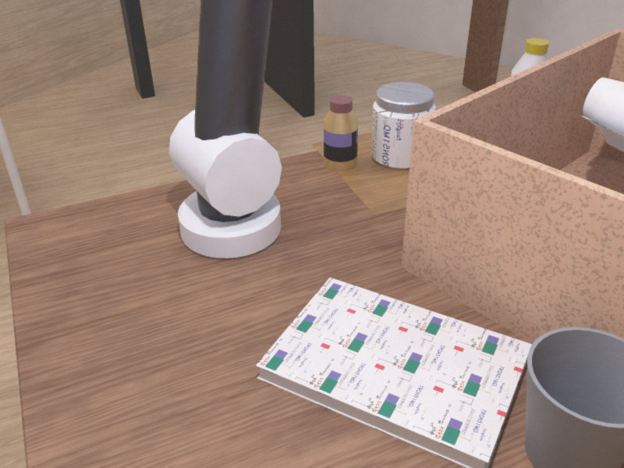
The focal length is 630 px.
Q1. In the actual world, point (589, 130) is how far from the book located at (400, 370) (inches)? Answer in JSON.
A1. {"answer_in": 20.1}

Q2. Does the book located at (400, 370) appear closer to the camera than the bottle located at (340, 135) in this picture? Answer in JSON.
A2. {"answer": true}

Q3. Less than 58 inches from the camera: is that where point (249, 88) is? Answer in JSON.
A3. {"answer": true}

